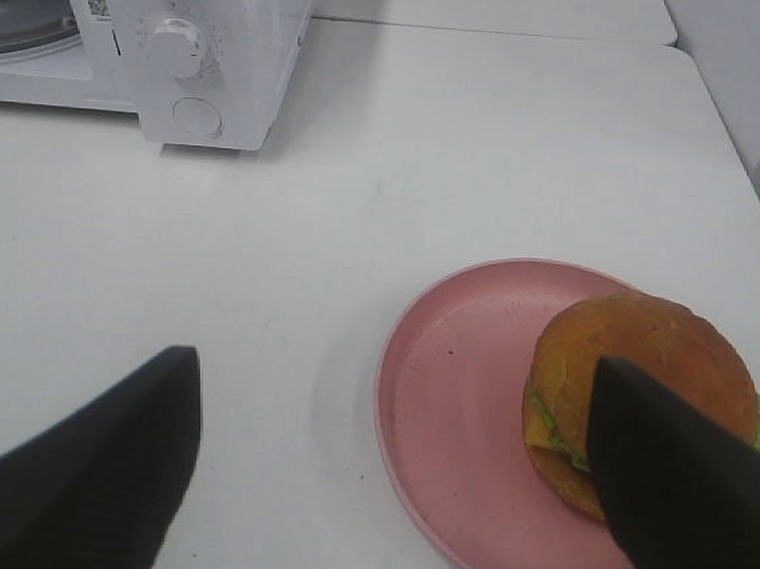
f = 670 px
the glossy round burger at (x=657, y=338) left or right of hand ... right
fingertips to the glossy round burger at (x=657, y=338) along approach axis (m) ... 0.150
